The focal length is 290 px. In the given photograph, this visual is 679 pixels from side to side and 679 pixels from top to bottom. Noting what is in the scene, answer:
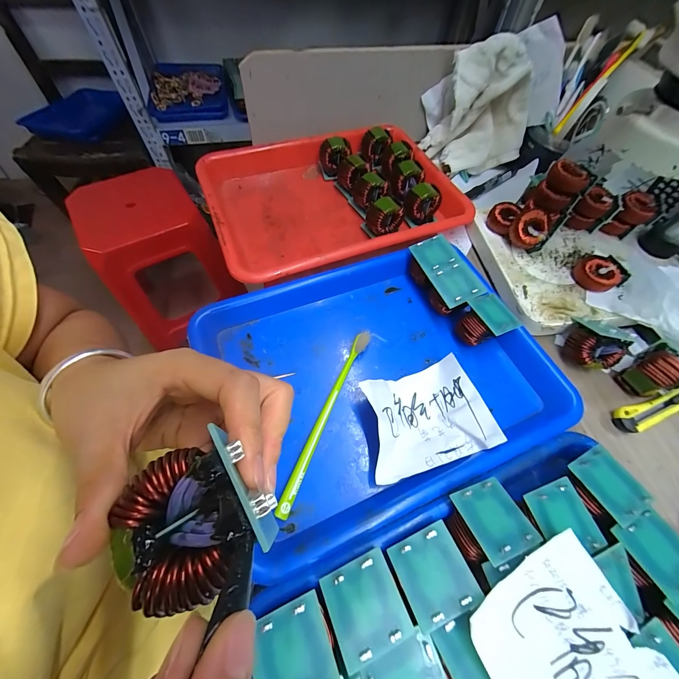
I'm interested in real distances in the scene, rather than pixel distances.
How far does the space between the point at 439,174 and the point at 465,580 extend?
47.9 centimetres

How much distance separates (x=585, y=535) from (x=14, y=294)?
44.2 cm

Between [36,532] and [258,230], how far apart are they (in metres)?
0.362

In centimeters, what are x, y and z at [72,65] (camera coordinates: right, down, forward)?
(-98.5, -101.0, 106.3)

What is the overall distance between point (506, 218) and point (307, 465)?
0.388 meters

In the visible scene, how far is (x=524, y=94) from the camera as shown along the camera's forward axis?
1.468ft

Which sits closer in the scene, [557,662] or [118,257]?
[557,662]

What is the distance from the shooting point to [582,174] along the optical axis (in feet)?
1.173

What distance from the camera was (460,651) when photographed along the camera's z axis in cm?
17.1

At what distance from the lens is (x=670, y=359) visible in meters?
0.288

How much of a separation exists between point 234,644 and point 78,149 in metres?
1.498

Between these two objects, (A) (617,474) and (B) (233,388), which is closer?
(B) (233,388)

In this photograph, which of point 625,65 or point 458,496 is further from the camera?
point 625,65

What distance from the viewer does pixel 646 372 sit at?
0.289m

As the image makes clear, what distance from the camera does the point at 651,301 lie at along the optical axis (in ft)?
0.969

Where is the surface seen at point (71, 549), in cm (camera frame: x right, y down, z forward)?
(-7.9, 6.1, 8.5)

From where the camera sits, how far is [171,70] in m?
1.105

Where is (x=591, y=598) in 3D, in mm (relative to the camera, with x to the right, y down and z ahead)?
(156, 160, 179)

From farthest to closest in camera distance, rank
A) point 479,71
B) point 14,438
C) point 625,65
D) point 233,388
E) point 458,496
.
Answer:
1. point 625,65
2. point 479,71
3. point 458,496
4. point 14,438
5. point 233,388

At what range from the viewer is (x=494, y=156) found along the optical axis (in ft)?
1.612

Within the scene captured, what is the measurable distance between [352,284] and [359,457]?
0.200m

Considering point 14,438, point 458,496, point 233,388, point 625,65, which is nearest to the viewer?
point 233,388

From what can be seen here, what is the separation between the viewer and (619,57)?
442 mm
